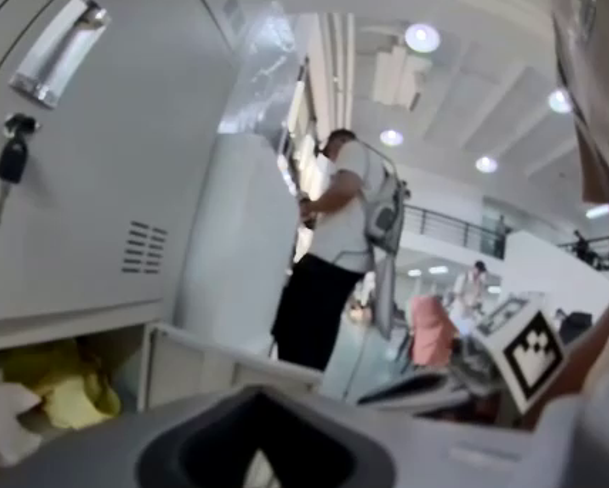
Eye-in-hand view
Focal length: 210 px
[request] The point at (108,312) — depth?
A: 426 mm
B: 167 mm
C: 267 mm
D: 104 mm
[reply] B
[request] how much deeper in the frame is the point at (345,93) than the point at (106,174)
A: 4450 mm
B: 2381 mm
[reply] A
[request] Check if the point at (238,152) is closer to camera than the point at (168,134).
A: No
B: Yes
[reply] A
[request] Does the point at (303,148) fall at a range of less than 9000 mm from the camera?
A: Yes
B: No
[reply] A
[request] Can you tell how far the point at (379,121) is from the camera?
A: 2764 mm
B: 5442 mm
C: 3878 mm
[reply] B
